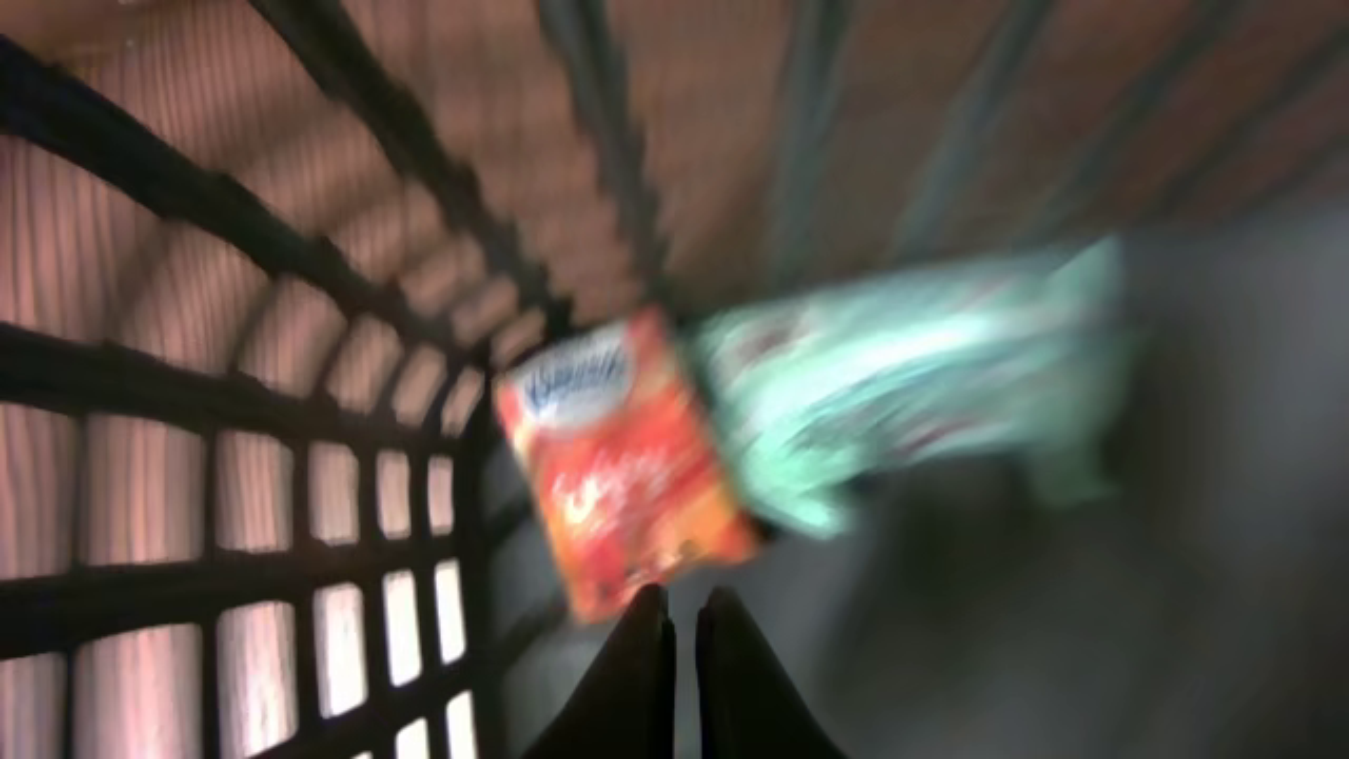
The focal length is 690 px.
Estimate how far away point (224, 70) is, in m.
0.098
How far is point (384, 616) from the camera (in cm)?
15.9
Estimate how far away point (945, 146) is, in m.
0.149
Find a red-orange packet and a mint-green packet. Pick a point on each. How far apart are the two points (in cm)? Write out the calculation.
Red-orange packet: pixel (597, 401), depth ≈ 18.2 cm
Mint-green packet: pixel (896, 370), depth ≈ 17.5 cm
Difference across the image ≈ 7.8 cm
Depth difference = 18.2 − 17.5 = 0.7 cm
Straight-line distance = √(difference across the image² + depth difference²) = √(7.8² + 0.7²) = 7.8 cm
